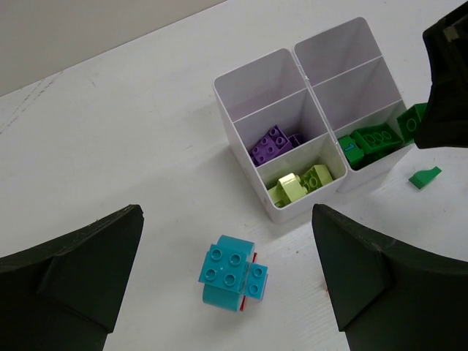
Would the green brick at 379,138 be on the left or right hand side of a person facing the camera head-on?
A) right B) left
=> B)
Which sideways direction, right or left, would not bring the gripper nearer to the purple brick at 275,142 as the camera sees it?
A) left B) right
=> A)
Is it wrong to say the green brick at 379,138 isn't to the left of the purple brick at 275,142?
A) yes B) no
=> B)
